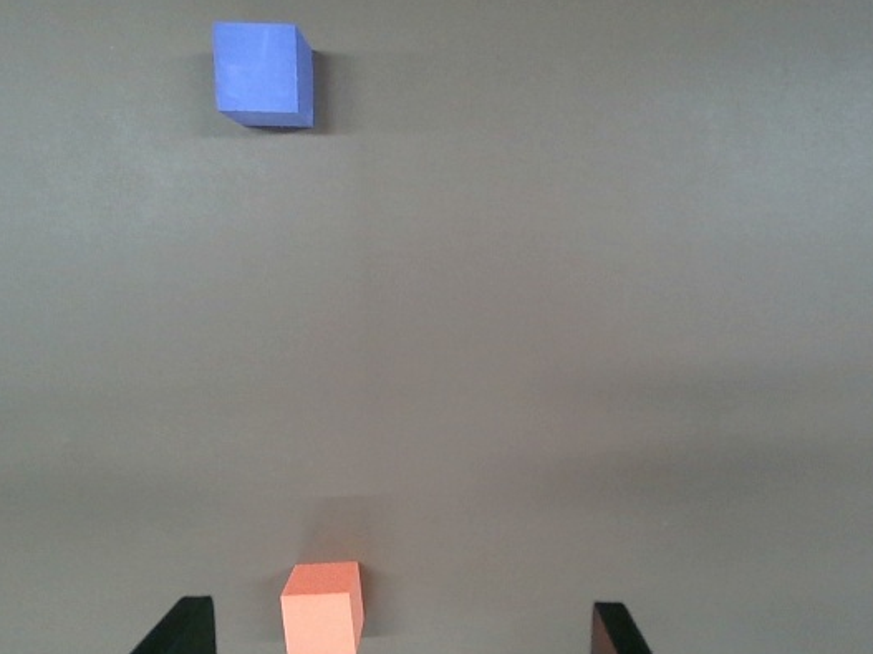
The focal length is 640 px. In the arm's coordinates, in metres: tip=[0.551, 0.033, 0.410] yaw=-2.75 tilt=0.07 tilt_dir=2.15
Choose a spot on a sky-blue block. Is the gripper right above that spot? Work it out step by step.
Sky-blue block: pixel (265, 67)
Where the gripper would land: (428, 363)
Error right in the picture: about -0.110 m
Error up in the picture: about 0.228 m
Picture right, in the arm's axes = (cos(yaw), sin(yaw)) = (cos(-2.75), sin(-2.75)) = (-0.924, -0.382)
Picture up, in the arm's axes = (-sin(yaw), cos(yaw)) = (0.382, -0.924)
Move = error right * picture right + error up * picture up = -0.110 * (-0.924, -0.382) + 0.228 * (0.382, -0.924) = (0.189, -0.169) m
New position = tip + move = (0.551, 0.033) + (0.189, -0.169) = (0.740, -0.136) m
Length of the move = sqrt(0.189^2 + (-0.169)^2) = 0.254 m
Lined up (within 0.02 m)? 0.254 >= 0.02, so no
